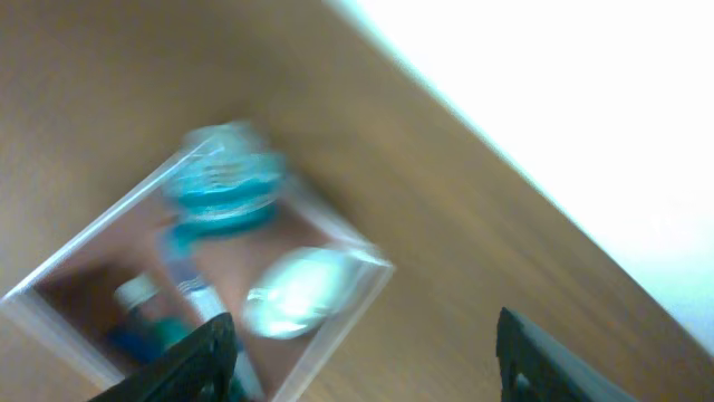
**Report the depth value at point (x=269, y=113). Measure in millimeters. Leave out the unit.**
433

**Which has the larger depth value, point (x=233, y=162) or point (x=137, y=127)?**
point (x=137, y=127)

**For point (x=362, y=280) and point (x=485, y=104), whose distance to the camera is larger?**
point (x=485, y=104)

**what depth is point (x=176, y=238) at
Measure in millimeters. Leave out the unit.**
359

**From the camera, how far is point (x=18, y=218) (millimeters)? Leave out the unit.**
324

